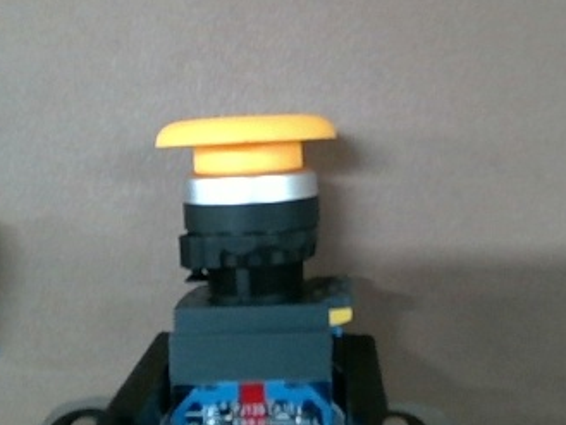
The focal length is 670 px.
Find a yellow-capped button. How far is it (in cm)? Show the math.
Location: (234, 145)
Edge pixels: (245, 115), (247, 174)
Size in pixels = sqrt((247 - 245)^2 + (174 - 115)^2) = 59 px
Real size: about 1.2 cm
Distance from the camera = focal length * real size / size in pixels = 670 * 1.2 / 59 = 13.6 cm
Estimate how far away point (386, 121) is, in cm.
17.1
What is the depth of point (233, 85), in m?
0.18
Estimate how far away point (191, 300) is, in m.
0.14
